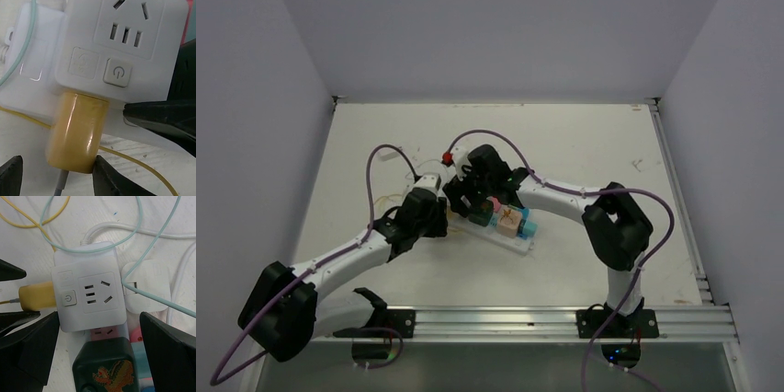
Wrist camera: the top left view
Input: Is the yellow plug at (75, 132) on the left or right of the gripper as seen in the photo?
Output: right
Input: Compute the lateral displacement of the white cube adapter at (125, 33) from the center of the fingertips.
Output: For the white cube adapter at (125, 33): 36 mm right.
Input: Does the TCP fall short of the white cube adapter at (125, 33) after 60 mm along its heading? Return a boolean.
Output: false
